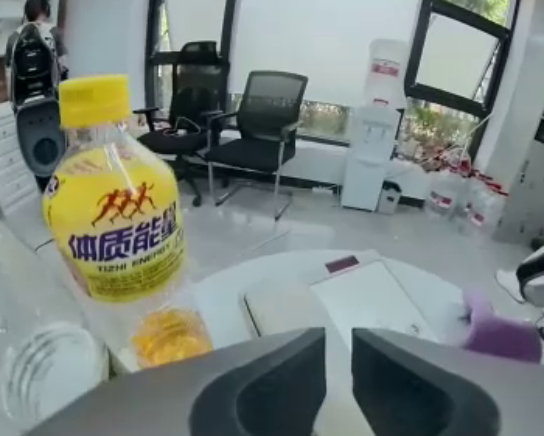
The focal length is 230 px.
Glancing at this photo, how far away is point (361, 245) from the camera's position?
58.58 inches

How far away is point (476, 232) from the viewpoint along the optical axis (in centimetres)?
147.3

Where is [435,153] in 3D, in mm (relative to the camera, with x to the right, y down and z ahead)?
(1562, -646, 1849)

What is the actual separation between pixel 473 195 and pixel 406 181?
2.077ft

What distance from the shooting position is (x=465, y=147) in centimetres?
173.5

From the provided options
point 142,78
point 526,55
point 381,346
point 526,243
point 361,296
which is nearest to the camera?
point 381,346

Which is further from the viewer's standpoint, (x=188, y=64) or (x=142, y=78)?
(x=142, y=78)

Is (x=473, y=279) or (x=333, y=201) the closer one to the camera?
(x=473, y=279)

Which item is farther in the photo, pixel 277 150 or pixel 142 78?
pixel 142 78

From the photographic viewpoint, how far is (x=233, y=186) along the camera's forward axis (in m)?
2.13

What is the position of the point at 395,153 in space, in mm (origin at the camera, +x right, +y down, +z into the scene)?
(1142, -623, 1944)

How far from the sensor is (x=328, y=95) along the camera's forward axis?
204.8cm

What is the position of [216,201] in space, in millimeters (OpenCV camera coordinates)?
(-428, -124, 1858)

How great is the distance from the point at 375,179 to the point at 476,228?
0.99 m

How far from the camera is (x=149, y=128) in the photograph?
1.80 meters

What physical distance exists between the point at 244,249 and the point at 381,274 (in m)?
1.25

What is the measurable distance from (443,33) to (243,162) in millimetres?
2157

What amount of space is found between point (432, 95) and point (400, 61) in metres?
0.75

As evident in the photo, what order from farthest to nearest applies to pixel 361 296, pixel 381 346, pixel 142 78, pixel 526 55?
pixel 142 78, pixel 526 55, pixel 361 296, pixel 381 346

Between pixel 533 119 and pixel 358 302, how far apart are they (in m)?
2.18

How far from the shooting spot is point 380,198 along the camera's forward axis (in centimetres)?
176.8

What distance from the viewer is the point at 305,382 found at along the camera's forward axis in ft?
0.22

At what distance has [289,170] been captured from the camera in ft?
6.98
